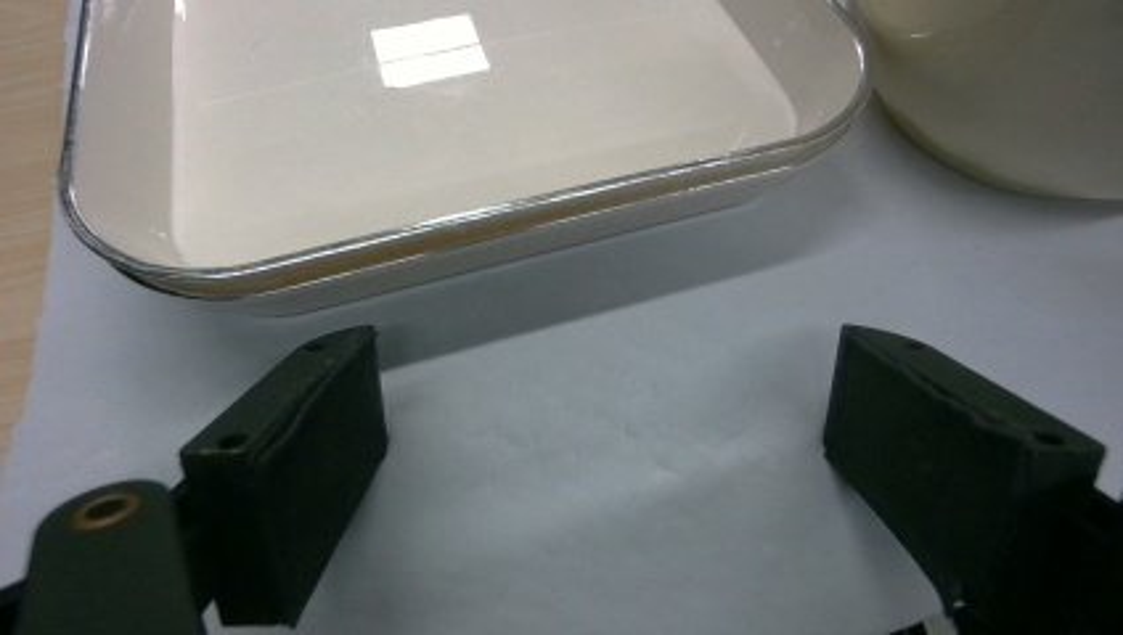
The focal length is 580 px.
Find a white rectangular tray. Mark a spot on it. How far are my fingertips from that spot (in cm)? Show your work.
Where the fingertips would meet: at (610, 356), depth ≈ 11.4 cm
White rectangular tray: at (438, 130), depth ≈ 13.0 cm
Ahead = object depth − fingertip depth = 13.0 − 11.4 = 1.6 cm
Right of the fingertips ≈ -3.8 cm
Down from the fingertips ≈ -5.0 cm
Distance = √(ahead² + right² + down²) = √(1.6² + (-3.8)² + (-5.0)²) = 6.5 cm
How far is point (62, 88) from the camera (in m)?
0.163
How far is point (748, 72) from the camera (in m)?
0.138
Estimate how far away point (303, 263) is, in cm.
8.9
